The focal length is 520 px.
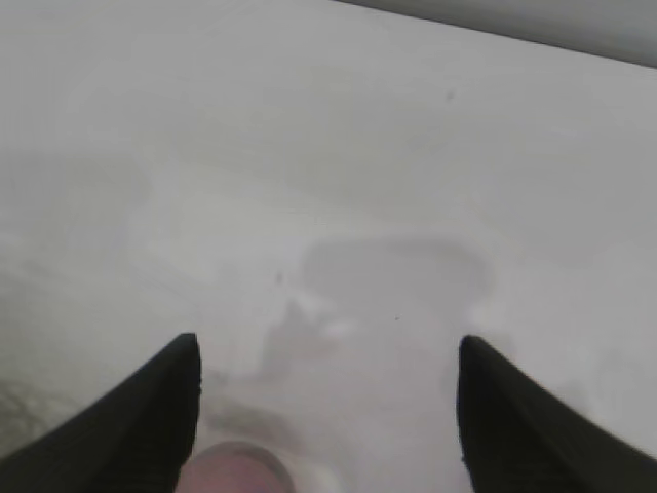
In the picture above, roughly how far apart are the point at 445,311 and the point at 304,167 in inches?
3.55

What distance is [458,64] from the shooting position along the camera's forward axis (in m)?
0.24

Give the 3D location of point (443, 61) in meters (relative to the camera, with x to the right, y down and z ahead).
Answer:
(0.052, -0.080, 0.244)

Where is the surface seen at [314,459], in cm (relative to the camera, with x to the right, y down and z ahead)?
(-0.7, 9.3, 22.0)

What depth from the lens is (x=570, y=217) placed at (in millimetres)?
225

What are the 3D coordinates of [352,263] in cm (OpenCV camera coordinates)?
(0.9, 1.2, 23.3)

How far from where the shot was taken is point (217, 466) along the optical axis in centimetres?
20.3

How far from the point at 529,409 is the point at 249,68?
21.3 cm

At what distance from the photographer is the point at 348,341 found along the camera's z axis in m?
0.23

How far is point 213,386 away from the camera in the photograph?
0.23 meters

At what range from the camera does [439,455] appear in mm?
215

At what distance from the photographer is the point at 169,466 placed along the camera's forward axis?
10.1 cm

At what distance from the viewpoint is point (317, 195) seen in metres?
0.24

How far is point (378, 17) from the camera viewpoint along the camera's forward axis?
0.826 feet

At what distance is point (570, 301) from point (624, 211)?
4.5 centimetres

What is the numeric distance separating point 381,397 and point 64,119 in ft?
0.66

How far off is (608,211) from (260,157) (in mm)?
154
